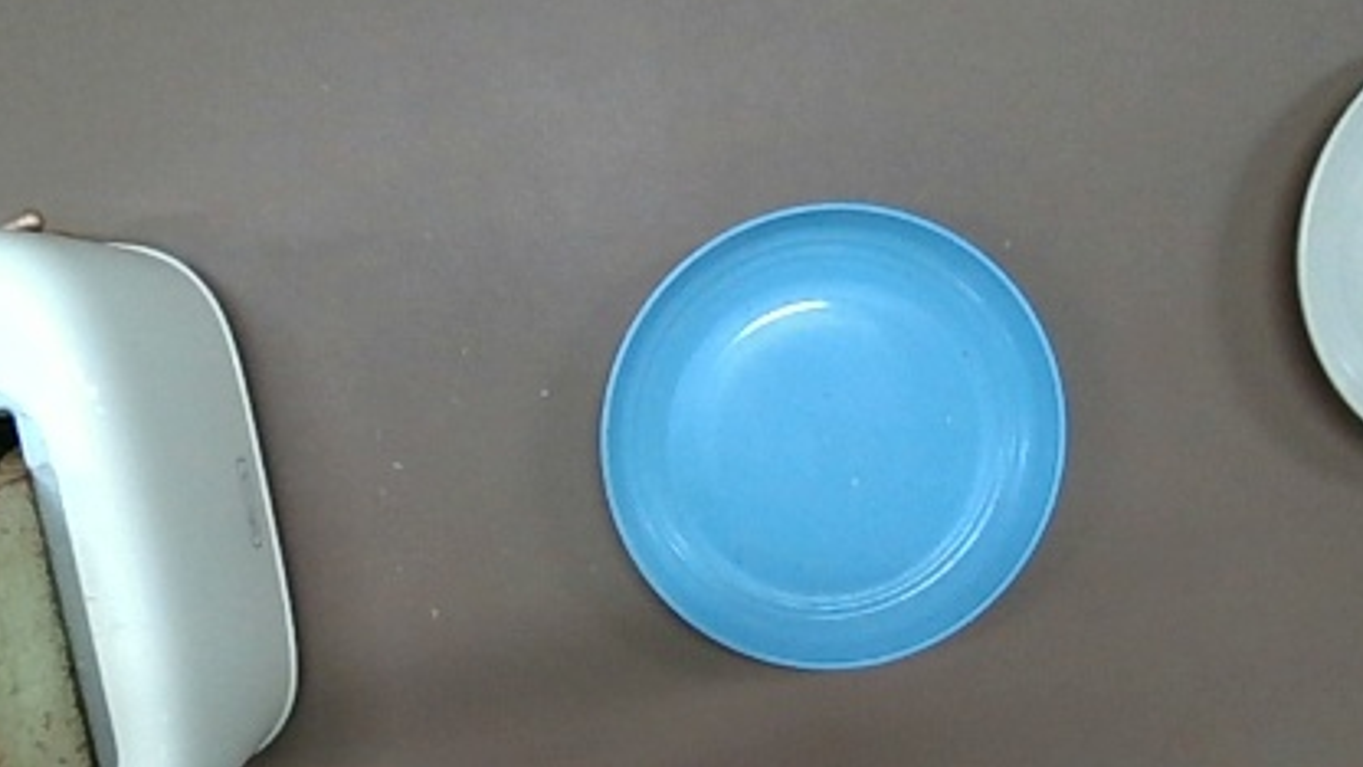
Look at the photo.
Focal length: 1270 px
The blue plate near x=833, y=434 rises 2 cm from the table.
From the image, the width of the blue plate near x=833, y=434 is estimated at 20 cm.
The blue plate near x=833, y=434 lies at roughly 56 cm from the camera.
